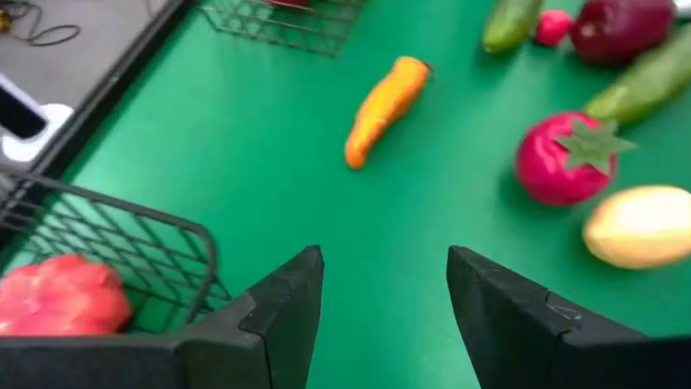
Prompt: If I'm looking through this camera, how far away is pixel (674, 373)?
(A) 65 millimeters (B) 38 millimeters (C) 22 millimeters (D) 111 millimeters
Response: B

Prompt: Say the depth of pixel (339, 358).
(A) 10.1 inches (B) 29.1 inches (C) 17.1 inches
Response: A

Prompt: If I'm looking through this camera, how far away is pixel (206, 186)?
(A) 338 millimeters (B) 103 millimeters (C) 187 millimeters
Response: A

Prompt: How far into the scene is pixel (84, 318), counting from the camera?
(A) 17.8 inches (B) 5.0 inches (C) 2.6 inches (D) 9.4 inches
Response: D

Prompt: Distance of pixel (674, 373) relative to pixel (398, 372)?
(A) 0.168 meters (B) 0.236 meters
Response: B

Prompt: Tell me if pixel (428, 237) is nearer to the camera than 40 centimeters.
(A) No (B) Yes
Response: B

